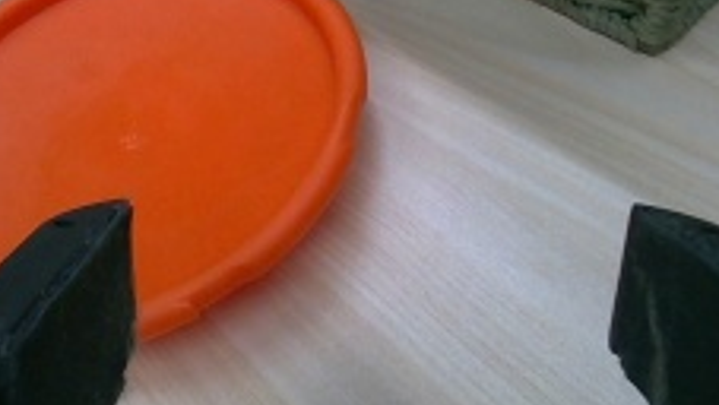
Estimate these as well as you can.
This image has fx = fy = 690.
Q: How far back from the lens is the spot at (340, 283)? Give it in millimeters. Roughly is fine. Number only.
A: 180
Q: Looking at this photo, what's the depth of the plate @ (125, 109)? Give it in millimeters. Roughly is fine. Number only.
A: 215
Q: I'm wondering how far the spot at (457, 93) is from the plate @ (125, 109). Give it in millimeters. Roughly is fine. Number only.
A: 104
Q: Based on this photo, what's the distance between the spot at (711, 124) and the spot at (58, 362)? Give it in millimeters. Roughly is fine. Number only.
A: 178
